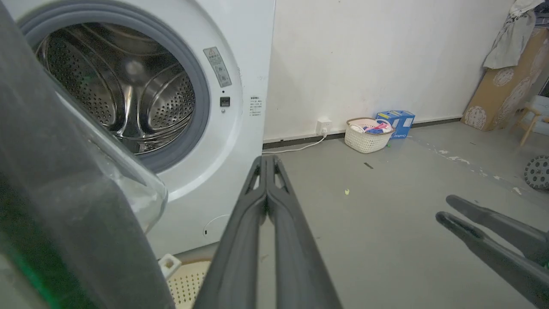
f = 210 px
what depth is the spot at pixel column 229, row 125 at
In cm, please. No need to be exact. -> That's 50 cm.
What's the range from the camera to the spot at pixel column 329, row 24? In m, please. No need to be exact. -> About 1.04 m.
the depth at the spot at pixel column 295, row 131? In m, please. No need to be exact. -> It's 1.29 m away.
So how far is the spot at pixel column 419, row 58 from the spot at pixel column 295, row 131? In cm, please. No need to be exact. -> Straight line: 108 cm.
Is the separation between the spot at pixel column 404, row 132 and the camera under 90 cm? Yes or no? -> no
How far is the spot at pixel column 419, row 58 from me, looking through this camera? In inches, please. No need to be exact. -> Estimated at 57 in.
